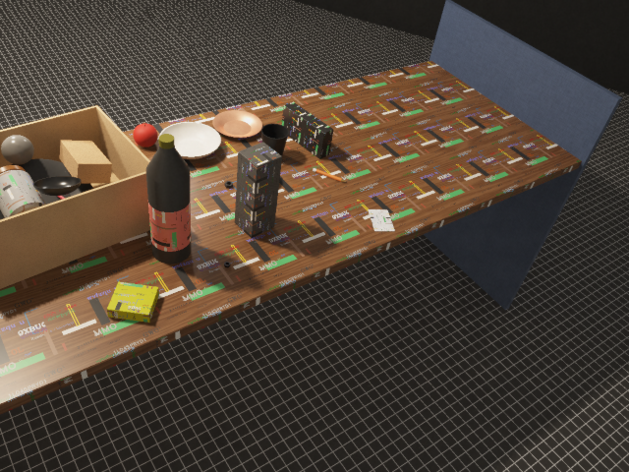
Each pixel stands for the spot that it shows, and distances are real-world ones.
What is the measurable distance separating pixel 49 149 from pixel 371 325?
50.75 inches

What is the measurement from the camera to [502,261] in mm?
2315

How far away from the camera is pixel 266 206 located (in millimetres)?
1409

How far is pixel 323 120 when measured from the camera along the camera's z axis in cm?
187.7

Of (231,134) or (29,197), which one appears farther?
(231,134)

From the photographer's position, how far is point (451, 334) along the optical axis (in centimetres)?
225.5

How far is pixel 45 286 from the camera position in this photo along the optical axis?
1.254 m

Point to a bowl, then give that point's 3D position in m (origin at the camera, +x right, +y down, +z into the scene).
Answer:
[57,183], at (-0.571, -0.117, 1.321)

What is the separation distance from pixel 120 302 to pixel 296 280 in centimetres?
38.5

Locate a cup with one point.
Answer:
(275,137)

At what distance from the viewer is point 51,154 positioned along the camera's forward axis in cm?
146.5

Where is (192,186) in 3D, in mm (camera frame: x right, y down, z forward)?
(-321, -130, 1557)

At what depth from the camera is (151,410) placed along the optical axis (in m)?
1.870

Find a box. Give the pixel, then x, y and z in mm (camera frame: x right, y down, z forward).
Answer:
(257, 189), at (-130, -106, 1343)

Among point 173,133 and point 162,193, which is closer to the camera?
point 162,193

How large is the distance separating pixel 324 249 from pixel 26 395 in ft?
2.330

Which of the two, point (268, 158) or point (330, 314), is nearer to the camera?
point (268, 158)

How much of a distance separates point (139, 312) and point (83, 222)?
9.44 inches

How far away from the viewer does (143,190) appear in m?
1.329

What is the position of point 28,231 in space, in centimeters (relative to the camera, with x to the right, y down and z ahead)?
(-57.5, -0.9, 119.5)
